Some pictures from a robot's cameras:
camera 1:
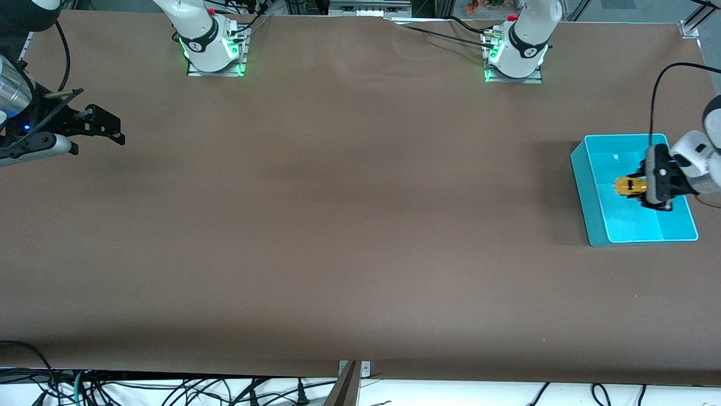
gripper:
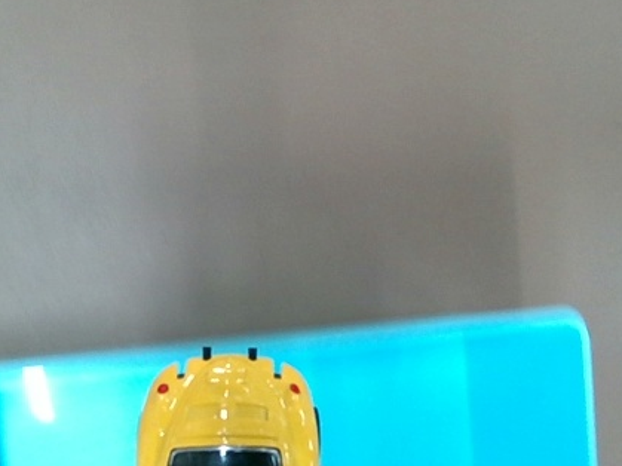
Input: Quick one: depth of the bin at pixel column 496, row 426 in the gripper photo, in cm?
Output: 35 cm
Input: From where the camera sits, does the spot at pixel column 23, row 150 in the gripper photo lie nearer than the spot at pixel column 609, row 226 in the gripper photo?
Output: Yes
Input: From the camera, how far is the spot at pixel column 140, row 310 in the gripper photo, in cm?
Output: 32 cm
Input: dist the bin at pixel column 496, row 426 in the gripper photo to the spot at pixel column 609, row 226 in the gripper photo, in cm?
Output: 16 cm
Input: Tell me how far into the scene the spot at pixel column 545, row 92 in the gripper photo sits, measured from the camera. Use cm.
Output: 41 cm
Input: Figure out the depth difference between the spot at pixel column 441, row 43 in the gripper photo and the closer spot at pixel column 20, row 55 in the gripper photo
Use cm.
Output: 8 cm
